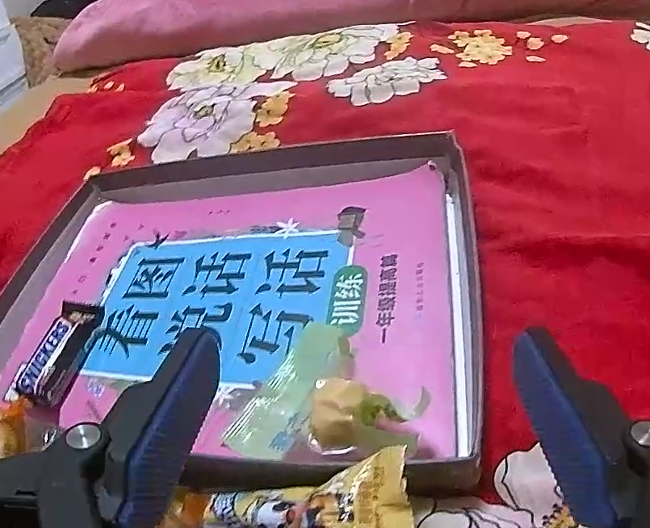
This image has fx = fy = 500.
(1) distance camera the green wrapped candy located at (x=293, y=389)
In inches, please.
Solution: I'd estimate 9.1 inches.
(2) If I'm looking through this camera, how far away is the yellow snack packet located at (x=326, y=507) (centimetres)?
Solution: Approximately 15.1 centimetres.
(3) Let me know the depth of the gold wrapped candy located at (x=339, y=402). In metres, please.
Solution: Close to 0.186 metres.
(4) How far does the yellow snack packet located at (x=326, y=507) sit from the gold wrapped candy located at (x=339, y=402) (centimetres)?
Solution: Straight line: 4.5 centimetres.
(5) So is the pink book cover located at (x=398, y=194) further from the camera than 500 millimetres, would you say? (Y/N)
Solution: N.
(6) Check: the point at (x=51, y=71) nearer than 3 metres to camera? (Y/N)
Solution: Y.
